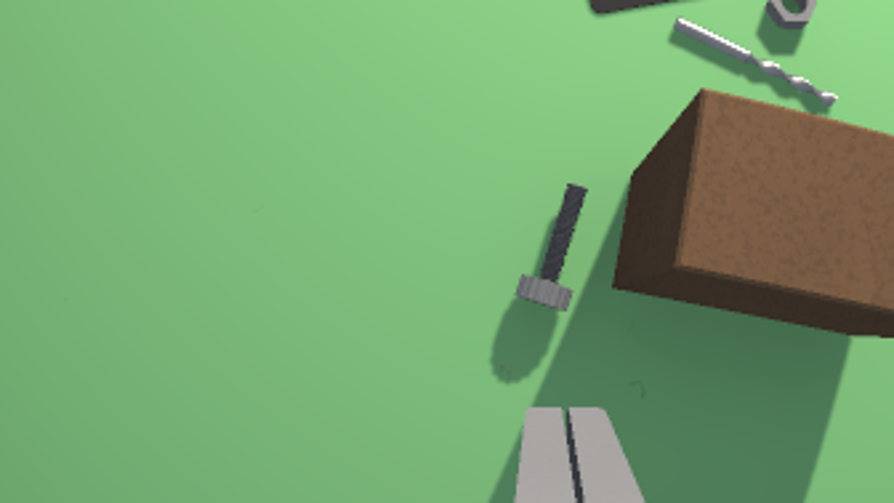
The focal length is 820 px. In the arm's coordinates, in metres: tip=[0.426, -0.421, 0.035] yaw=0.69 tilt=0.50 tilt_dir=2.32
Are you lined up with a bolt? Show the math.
Bolt: pixel (554, 256)
Spot straight below the gripper: (536, 367)
Error right in the image ≈ 0.004 m
Error up in the image ≈ 0.029 m
Image right, in the arm's axes = (cos(yaw), sin(yaw)) = (cos(0.69), sin(0.69)) = (0.771, 0.637)
Image up, in the arm's axes = (-sin(yaw), cos(yaw)) = (-0.637, 0.771)
Move = error right × image right + error up × image up = 0.004 × (0.771, 0.637) + 0.029 × (-0.637, 0.771) = (-0.015, 0.025) m
Target = tip + move = (0.426, -0.421) + (-0.015, 0.025) = (0.411, -0.396) m
Length of the move = √((-0.015)² + 0.025²) = 0.029 m
Lined up (within 0.02 m)? 0.029 ≥ 0.02, so no
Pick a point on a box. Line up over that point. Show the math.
Box: pixel (828, 227)
Spot straight below the gripper: (536, 367)
Error right in the image ≈ 0.048 m
Error up in the image ≈ 0.029 m
Image right, in the arm's axes = (cos(yaw), sin(yaw)) = (cos(0.69), sin(0.69)) = (0.771, 0.637)
Image up, in the arm's axes = (-sin(yaw), cos(yaw)) = (-0.637, 0.771)
Move = error right × image right + error up × image up = 0.048 × (0.771, 0.637) + 0.029 × (-0.637, 0.771) = (0.019, 0.053) m
Target = tip + move = (0.426, -0.421) + (0.019, 0.053) = (0.445, -0.368) m
Length of the move = √(0.019² + 0.053²) = 0.056 m
Already lined up (within 0.02 m)? 0.056 ≥ 0.02, so no
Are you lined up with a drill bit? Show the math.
Drill bit: pixel (748, 57)
Spot straight below the gripper: (536, 367)
Error right in the image ≈ 0.060 m
Error up in the image ≈ 0.088 m
Image right, in the arm's axes = (cos(yaw), sin(yaw)) = (cos(0.69), sin(0.69)) = (0.771, 0.637)
Image up, in the arm's axes = (-sin(yaw), cos(yaw)) = (-0.637, 0.771)
Move = error right × image right + error up × image up = 0.060 × (0.771, 0.637) + 0.088 × (-0.637, 0.771) = (-0.010, 0.106) m
Target = tip + move = (0.426, -0.421) + (-0.010, 0.106) = (0.416, -0.315) m
Length of the move = √((-0.010)² + 0.106²) = 0.106 m
Lined up (within 0.02 m)? 0.106 ≥ 0.02, so no
